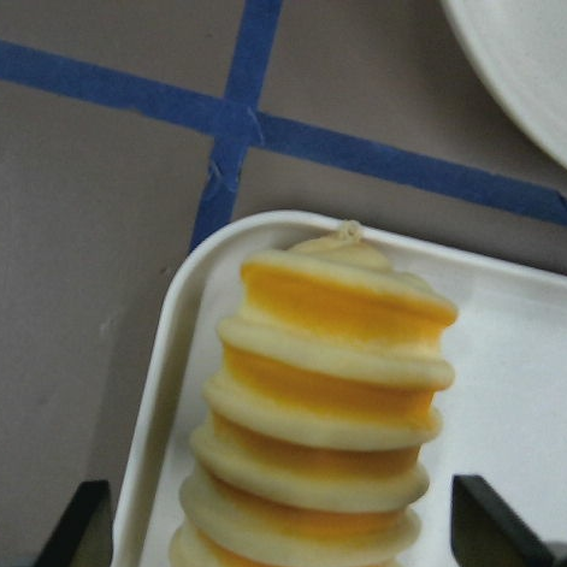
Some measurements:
**Are my fingertips within 7.9 cm of the plate at [542, 54]? (Y/N)**
N

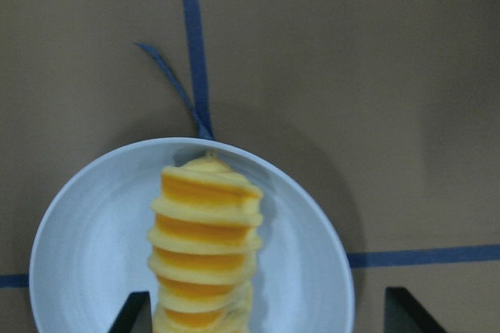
**Are my fingertips within 10 cm of the plate at [90, 251]? (Y/N)**
N

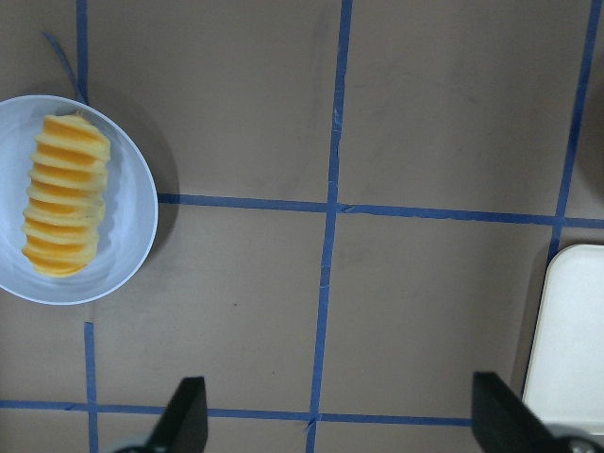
**Are my fingertips within 63 cm of the bread at [63, 214]? (Y/N)**
Y

